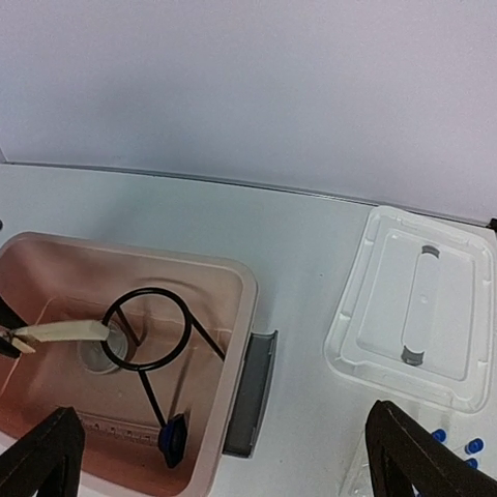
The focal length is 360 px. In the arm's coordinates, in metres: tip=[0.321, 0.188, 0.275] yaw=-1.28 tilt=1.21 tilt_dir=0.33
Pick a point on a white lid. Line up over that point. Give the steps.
White lid: at (410, 333)
Going straight down, the gripper lands at: (248, 491)
Offset right in the picture ≈ 0.210 m
Offset up in the picture ≈ 0.162 m
Picture right, in the arm's axes = (cos(yaw), sin(yaw)) = (cos(-1.28), sin(-1.28)) = (0.287, -0.958)
Picture up, in the arm's axes = (-sin(yaw), cos(yaw)) = (0.958, 0.287)
Move = offset right × picture right + offset up × picture up = 0.210 × (0.287, -0.958) + 0.162 × (0.958, 0.287) = (0.215, -0.155) m
Target = tip + move = (0.321, 0.188) + (0.215, -0.155) = (0.536, 0.033) m
Length of the move = √(0.215² + (-0.155)²) = 0.265 m
Lined up before moving (within 0.02 m)? 0.265 ≥ 0.02, so no
